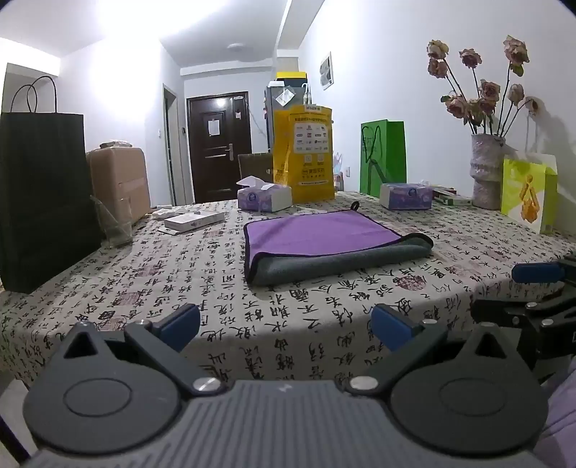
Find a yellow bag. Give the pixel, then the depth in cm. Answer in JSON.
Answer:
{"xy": [304, 155], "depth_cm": 78.9}

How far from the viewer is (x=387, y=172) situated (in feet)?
2.741

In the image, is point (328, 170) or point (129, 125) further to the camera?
point (129, 125)

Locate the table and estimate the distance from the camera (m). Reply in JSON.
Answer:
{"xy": [180, 274], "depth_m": 0.387}

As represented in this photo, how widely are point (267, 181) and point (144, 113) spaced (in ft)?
7.066

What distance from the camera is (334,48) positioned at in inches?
78.86

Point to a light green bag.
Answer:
(529,194)

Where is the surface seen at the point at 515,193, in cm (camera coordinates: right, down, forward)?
(64.7, -13.4, 54.6)

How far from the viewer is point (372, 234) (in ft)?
1.648

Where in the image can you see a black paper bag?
(40, 194)

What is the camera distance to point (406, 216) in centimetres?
63.6

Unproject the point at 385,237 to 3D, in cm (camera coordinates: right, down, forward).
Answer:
(18.4, -0.5, 47.9)

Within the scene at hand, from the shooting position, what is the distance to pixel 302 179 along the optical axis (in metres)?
0.820

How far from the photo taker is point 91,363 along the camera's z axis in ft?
0.181

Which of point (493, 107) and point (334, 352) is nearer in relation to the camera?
point (334, 352)

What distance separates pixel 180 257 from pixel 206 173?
4727mm

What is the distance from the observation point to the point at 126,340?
7.6 centimetres

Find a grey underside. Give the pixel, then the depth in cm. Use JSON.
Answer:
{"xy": [330, 264], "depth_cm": 36.1}

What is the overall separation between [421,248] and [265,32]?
13.175 ft

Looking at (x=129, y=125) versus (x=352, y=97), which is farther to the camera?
(x=129, y=125)

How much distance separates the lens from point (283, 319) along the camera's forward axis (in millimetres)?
271

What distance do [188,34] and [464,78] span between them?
3584 millimetres

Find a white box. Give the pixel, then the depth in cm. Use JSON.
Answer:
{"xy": [194, 220], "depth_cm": 62.6}
